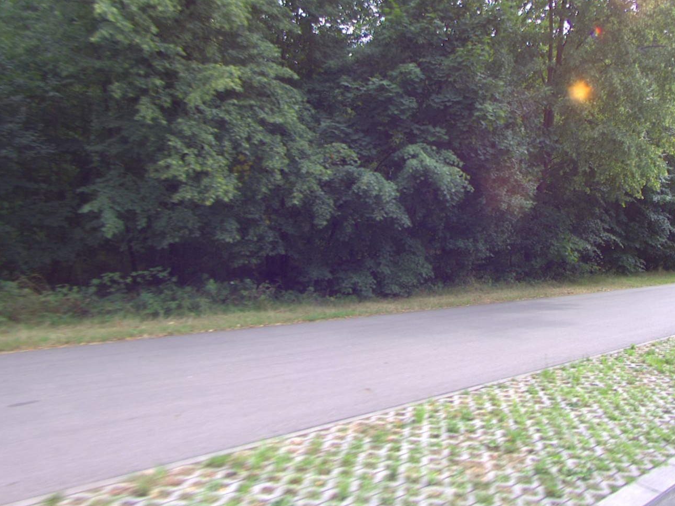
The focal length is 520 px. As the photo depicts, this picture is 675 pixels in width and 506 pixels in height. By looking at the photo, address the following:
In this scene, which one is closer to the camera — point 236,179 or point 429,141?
point 236,179

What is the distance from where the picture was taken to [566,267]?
18.3m

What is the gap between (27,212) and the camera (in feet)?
34.9

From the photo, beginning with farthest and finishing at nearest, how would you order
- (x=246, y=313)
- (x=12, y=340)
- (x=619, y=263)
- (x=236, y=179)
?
(x=619, y=263), (x=236, y=179), (x=246, y=313), (x=12, y=340)

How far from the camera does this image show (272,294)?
38.4ft

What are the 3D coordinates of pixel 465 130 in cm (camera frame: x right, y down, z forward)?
(290, -266, 1157)

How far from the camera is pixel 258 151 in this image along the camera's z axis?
32.1 feet

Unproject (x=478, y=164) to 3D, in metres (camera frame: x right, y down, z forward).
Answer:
(3.33, -2.01, 12.03)

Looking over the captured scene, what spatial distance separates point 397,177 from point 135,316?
587 centimetres

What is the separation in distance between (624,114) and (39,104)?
1585cm

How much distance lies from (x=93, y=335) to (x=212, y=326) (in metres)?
1.53

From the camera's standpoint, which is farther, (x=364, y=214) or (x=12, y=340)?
(x=364, y=214)

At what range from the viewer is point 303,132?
35.3 ft

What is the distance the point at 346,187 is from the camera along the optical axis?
37.1 ft

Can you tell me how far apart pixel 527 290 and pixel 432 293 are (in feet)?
9.52

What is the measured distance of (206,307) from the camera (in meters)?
9.35

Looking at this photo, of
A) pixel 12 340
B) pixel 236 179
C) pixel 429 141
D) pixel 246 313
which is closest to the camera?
pixel 12 340

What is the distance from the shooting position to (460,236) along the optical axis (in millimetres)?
12818

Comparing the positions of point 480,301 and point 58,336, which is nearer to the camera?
point 58,336

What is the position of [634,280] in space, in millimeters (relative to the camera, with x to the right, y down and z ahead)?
(9853, 888, 16706)

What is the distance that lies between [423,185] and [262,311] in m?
4.57

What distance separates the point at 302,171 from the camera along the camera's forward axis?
10222 millimetres

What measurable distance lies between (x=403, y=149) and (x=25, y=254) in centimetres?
748
